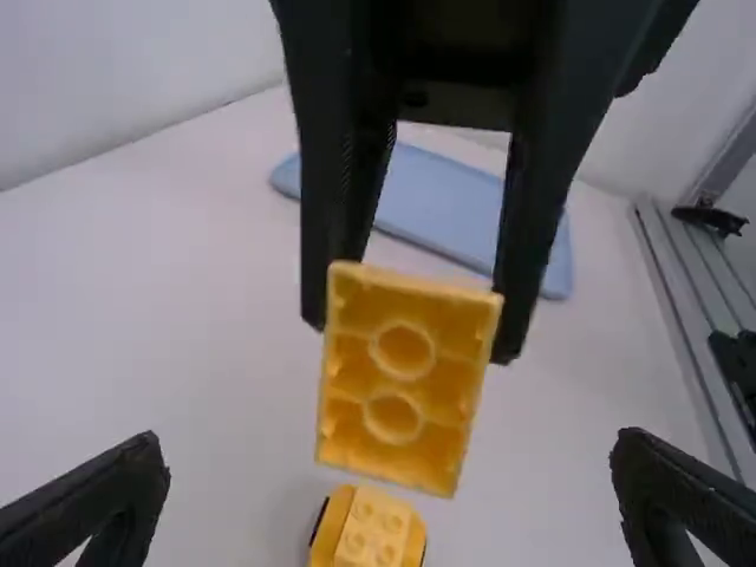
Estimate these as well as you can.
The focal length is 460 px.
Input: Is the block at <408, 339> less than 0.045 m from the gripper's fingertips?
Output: Yes
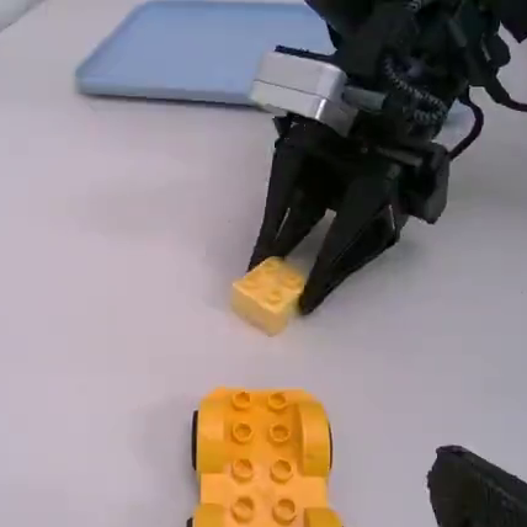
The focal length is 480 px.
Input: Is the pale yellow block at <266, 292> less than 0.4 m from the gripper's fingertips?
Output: Yes
